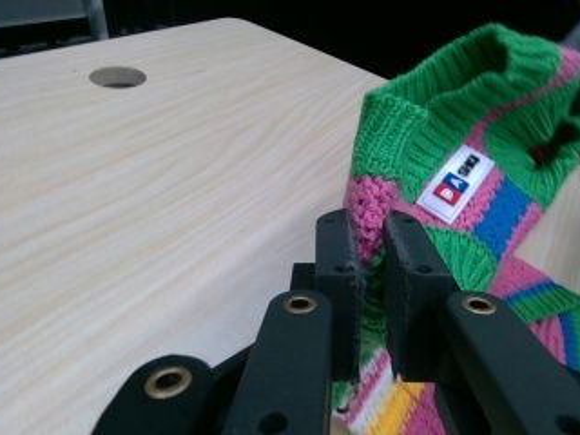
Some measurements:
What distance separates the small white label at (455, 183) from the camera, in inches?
Approximately 5.0 in

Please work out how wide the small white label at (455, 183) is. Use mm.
Approximately 13 mm

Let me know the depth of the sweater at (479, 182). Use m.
Approximately 0.131 m

